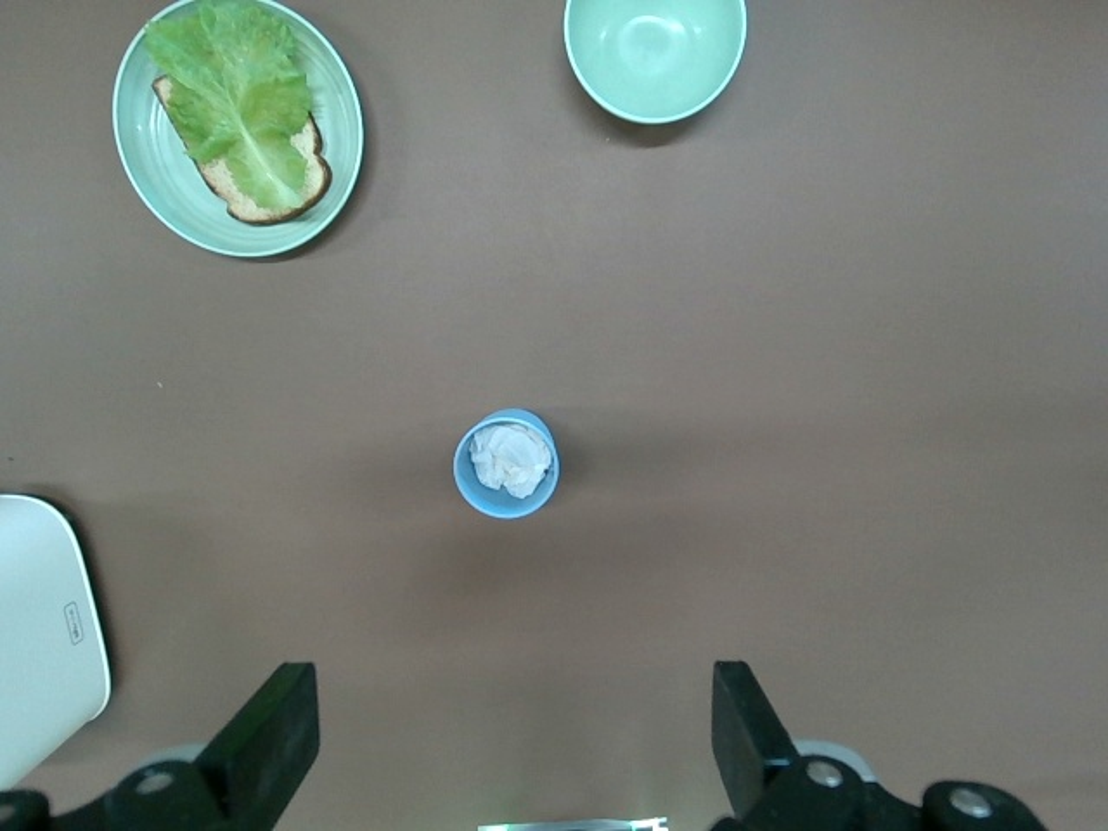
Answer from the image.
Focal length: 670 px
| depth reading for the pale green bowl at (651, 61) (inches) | 20.9 |
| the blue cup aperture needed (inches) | 3.3 |
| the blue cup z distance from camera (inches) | 21.3 |
